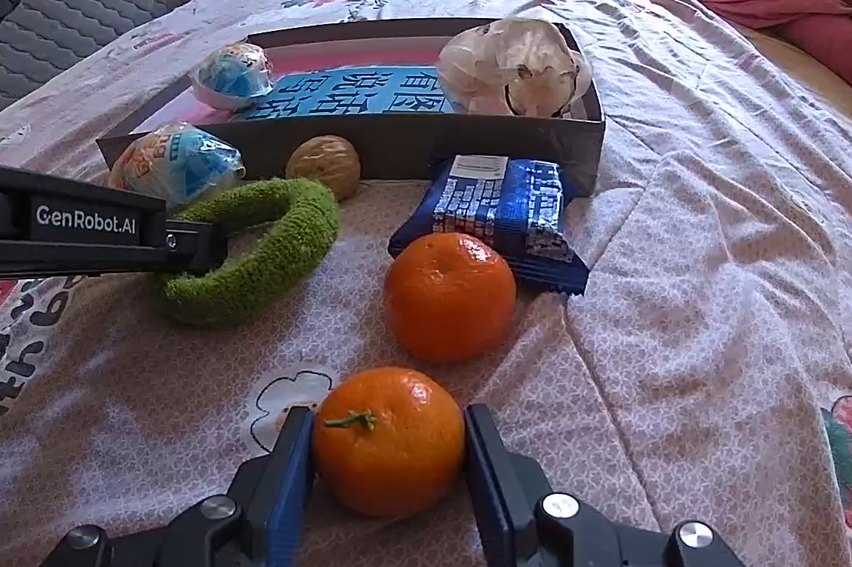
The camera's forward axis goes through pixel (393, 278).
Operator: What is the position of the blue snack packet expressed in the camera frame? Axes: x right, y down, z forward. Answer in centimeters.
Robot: (4.1, -3.4, 15.6)
